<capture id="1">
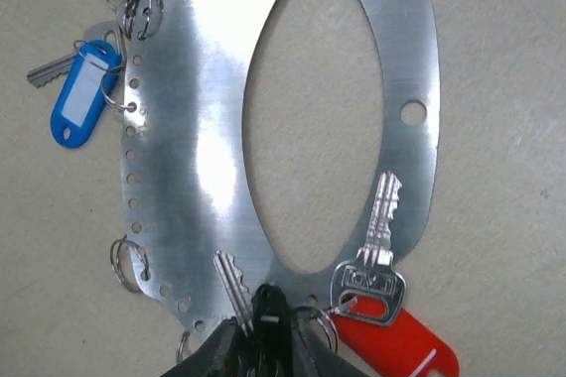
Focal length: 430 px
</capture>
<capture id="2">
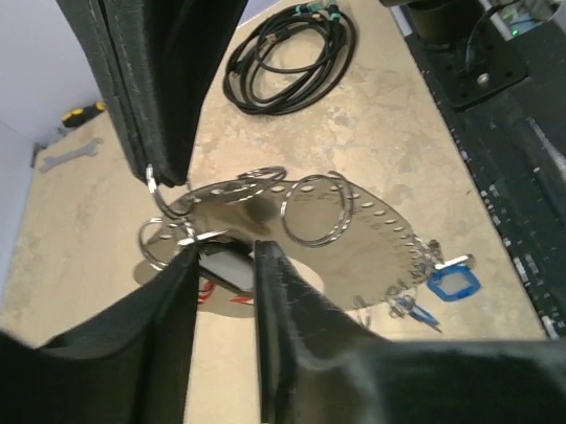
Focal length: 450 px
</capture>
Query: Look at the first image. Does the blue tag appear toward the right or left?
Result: left
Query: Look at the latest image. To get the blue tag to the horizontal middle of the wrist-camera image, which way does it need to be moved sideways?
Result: left
